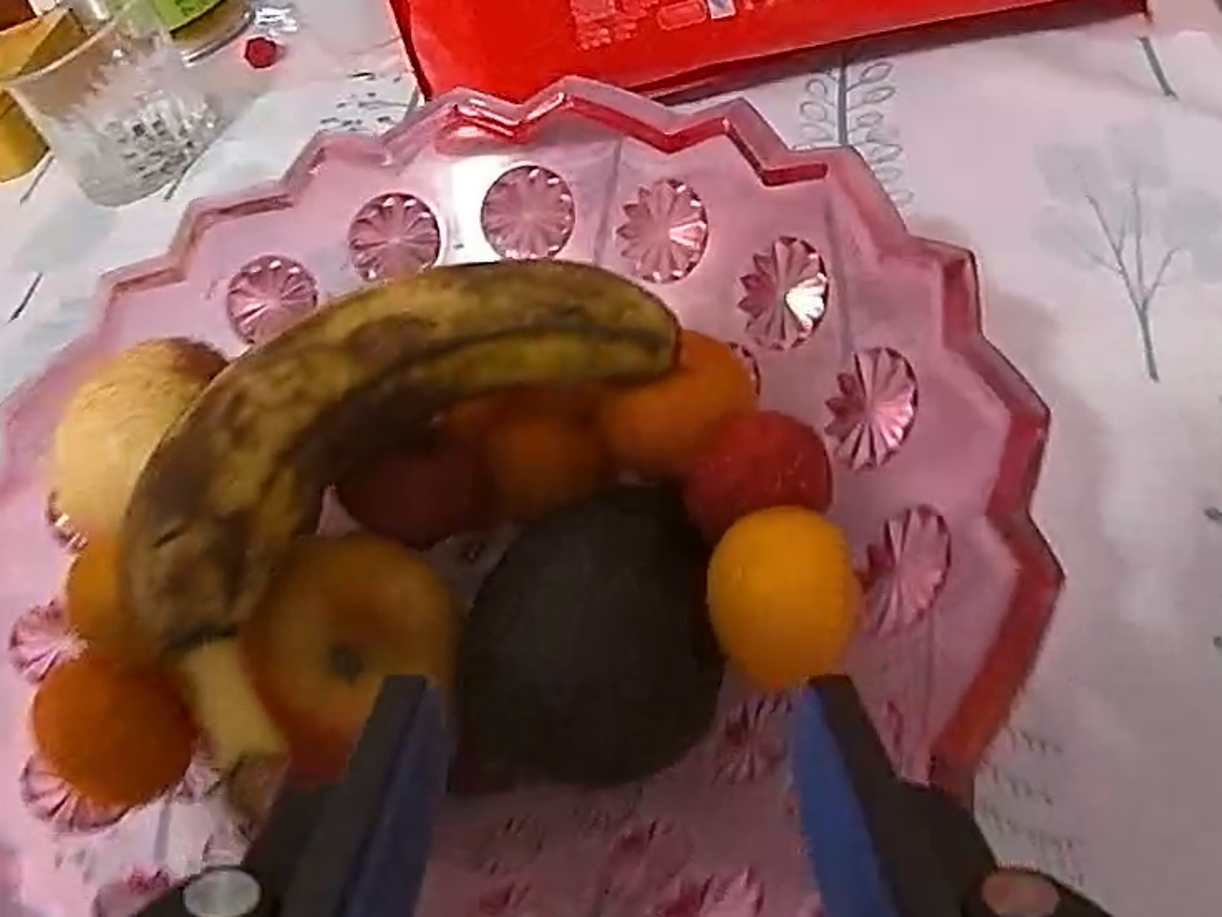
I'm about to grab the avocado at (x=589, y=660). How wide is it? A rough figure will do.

Approx. 5 centimeters

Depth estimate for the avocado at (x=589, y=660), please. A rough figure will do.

Approx. 20 centimeters

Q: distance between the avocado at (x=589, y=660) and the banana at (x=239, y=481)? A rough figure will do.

Approx. 8 centimeters

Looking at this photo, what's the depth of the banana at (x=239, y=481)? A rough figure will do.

Approx. 19 centimeters

